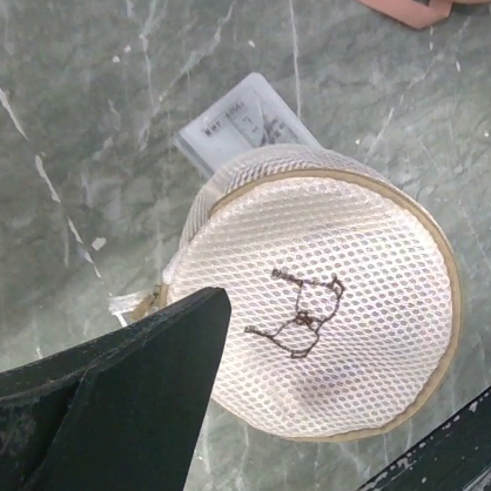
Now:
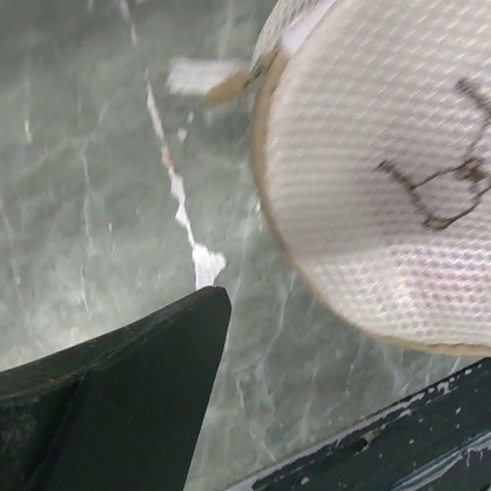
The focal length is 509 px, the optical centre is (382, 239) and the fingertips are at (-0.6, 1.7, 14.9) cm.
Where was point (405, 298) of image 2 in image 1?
[298, 408]
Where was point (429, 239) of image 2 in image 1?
[299, 365]
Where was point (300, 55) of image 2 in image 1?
[173, 284]
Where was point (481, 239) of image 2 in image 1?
[332, 357]
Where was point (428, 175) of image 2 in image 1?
[278, 328]
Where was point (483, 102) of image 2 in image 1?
[293, 278]
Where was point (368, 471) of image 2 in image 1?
out of view
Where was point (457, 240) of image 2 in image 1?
[317, 361]
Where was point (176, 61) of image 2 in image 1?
[129, 280]
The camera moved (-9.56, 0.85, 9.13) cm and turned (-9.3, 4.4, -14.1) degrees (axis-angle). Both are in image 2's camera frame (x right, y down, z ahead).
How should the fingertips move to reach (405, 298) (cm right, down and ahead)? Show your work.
Match in image 1: (298, 408)
Lens distortion: small
Without the rotation = (298, 408) rotated by (9.3, -4.4, 14.1) degrees = (233, 294)
Shift in x = 233 - 405 = -172 px
Pixels from centre = 233 - 382 = -149 px
Depth = (focal length * move right - pixels from centre * move ahead) / shift = (509 * (-9.56) - (-149) * 9.13) / (-172) = (-4866.04 - (-1360.37)) / (-172) = -3505.67 / (-172) = 20.4 cm
Right of the camera = (x - centre x) * depth / focal length = (405 - 382) * 20.4 / 509 = 0.9 cm
Down from the camera = (y - centre y) * depth / focal length = (298 - 239) * 20.4 / 509 = 2.4 cm
Offset = (right, down, depth) - fingertips = (0.9, 2.4, 20.4) - (-0.6, 1.7, 14.9) = (1.5, 0.7, 5.5) cm
Would closing now pinch that exact spot? no
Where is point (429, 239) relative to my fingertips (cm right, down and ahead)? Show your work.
Match in image 1: (299, 365)
Lens distortion: small
Without the rotation = (299, 365) rotated by (9.3, -4.4, 14.1) degrees = (243, 254)
Shift in x = 243 - 429 = -186 px
Pixels from centre = 243 - 382 = -139 px
Depth = (focal length * move right - pixels from centre * move ahead) / shift = (509 * (-9.56) - (-139) * 9.13) / (-186) = (-4866.04 - (-1269.07)) / (-186) = -3596.97 / (-186) = 19.3 cm
Right of the camera = (x - centre x) * depth / focal length = (429 - 382) * 19.3 / 509 = 1.8 cm
Down from the camera = (y - centre y) * depth / focal length = (239 - 239) * 19.3 / 509 = 0.0 cm
Offset = (right, down, depth) - fingertips = (1.8, 0.0, 19.3) - (-0.6, 1.7, 14.9) = (2.4, -1.7, 4.4) cm
Would closing now pinch that exact spot? no
